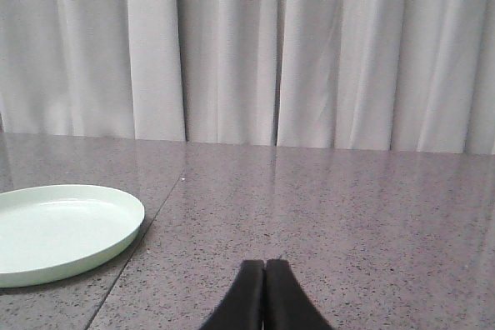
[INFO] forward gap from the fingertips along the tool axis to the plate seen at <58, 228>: 26.6 cm
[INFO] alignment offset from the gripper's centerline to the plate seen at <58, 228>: Left by 20.2 cm, then down by 11.5 cm
